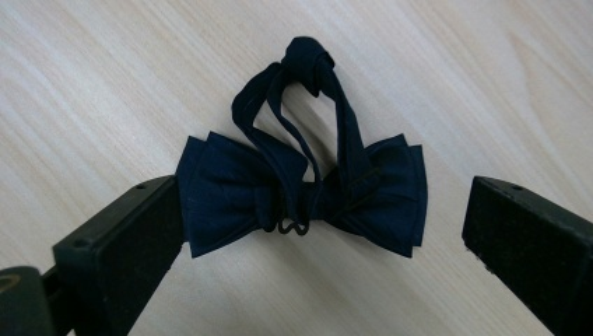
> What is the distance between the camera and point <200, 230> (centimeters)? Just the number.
13.9
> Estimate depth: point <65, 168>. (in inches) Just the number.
5.6
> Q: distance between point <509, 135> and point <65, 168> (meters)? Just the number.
0.219
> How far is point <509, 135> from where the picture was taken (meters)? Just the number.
0.153
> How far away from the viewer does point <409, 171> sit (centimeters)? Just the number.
14.4
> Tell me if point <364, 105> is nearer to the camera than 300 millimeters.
Yep
